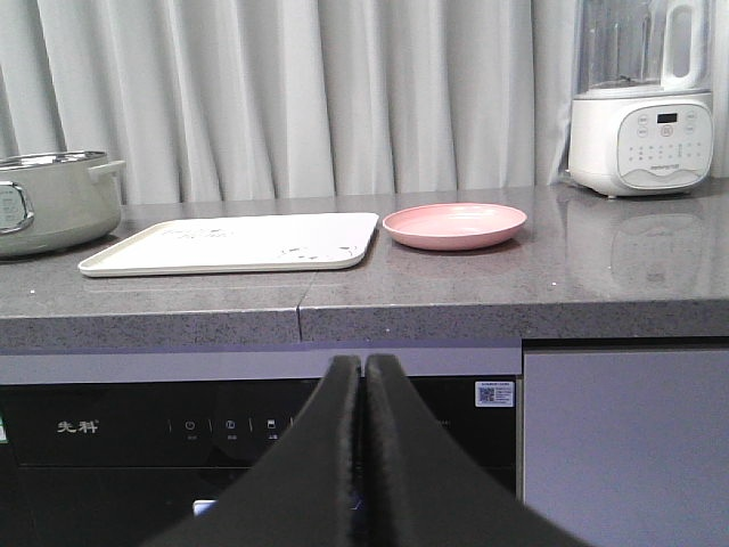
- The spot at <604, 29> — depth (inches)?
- 39.4 in
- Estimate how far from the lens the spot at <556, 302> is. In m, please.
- 0.553 m
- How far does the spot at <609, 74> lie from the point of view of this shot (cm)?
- 101.8 cm
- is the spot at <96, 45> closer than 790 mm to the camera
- No
